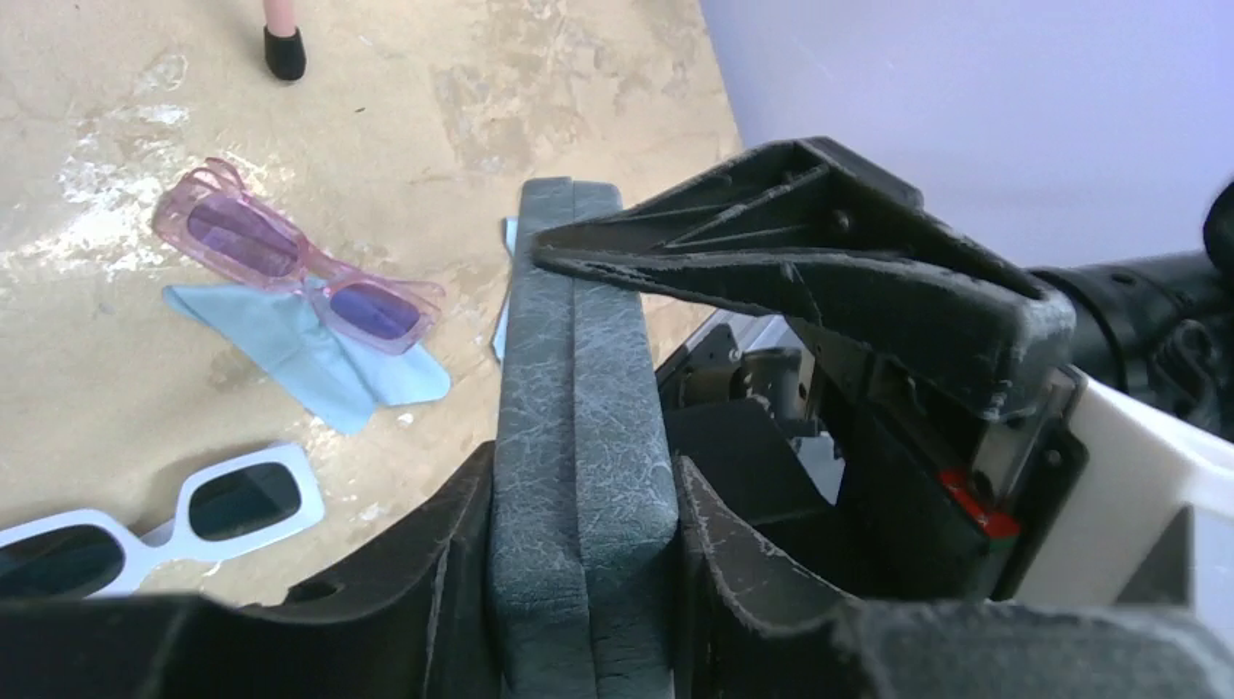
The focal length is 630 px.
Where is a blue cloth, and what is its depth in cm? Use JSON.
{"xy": [345, 379], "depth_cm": 36.6}
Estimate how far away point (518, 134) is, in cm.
47.7
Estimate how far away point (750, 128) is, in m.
0.737
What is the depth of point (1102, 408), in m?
0.116
